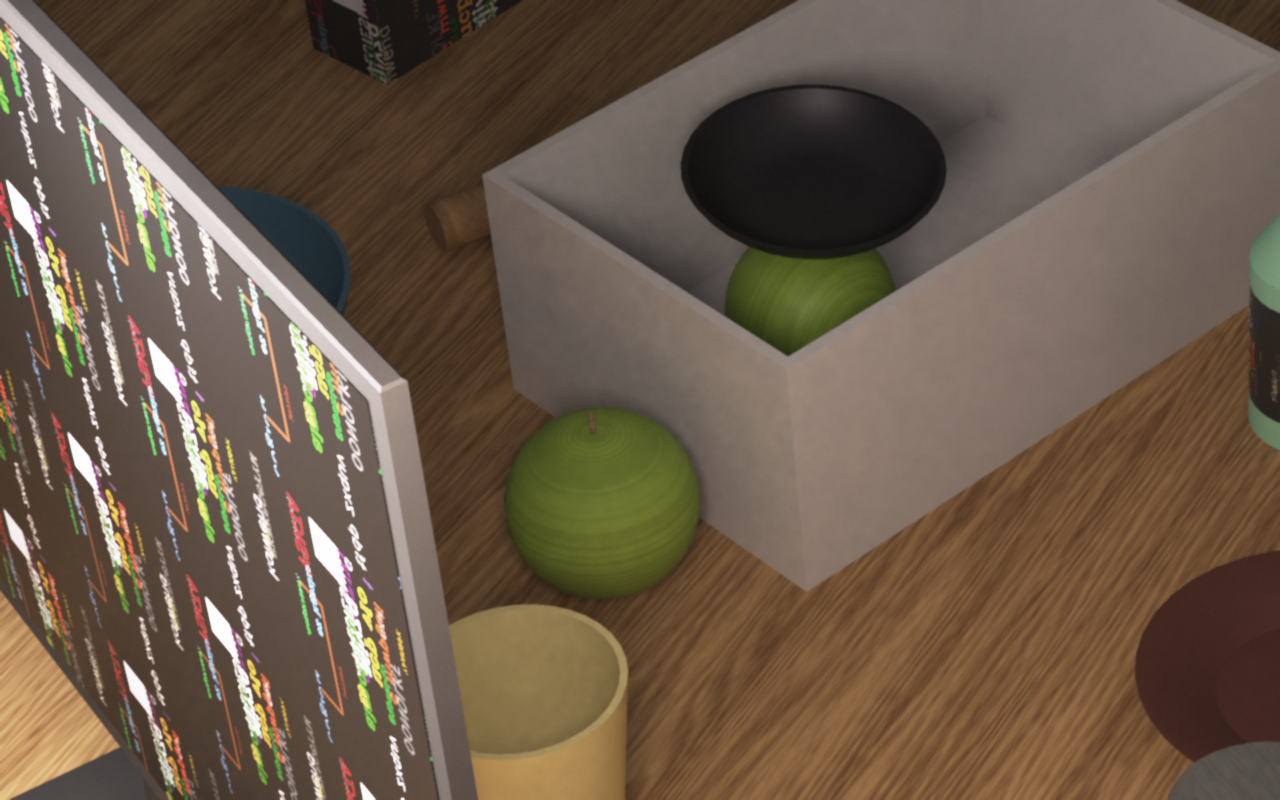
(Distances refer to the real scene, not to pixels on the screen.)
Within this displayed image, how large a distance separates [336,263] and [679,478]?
0.786 ft

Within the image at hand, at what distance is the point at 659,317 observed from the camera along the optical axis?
1582 millimetres

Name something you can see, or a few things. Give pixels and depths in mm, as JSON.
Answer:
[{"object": "bowl", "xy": [813, 171], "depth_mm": 1681}]

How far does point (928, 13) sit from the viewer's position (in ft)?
5.862

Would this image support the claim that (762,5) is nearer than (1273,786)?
No

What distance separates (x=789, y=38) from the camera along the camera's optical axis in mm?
1730

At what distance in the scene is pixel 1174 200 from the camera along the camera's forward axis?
5.394 ft

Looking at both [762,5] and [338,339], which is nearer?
[338,339]

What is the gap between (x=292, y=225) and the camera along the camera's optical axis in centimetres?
175.4

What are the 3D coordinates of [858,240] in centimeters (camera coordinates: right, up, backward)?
(9.5, 7.0, -164.5)

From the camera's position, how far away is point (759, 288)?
5.414 ft

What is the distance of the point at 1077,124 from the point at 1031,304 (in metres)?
0.211

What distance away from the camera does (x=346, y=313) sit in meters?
1.778

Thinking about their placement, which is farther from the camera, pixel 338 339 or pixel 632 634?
pixel 632 634

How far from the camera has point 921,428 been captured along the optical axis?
5.238ft

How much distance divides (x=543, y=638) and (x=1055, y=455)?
0.309 meters

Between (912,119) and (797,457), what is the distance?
203mm

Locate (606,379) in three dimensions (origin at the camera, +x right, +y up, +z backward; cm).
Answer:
(-1.5, 0.9, -164.6)
